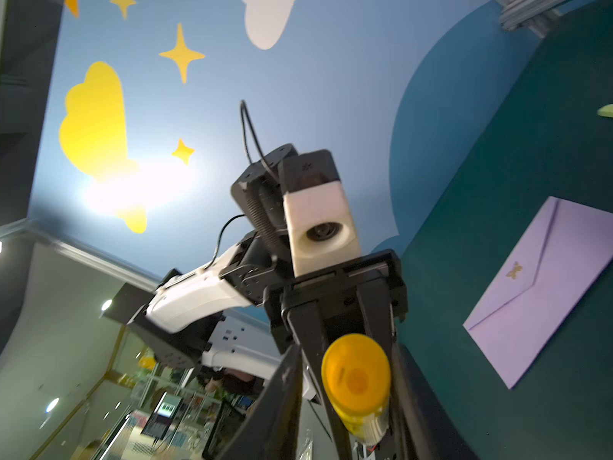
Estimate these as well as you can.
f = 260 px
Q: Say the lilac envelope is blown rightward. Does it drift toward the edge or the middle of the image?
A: the edge
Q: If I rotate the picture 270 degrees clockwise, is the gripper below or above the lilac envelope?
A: below
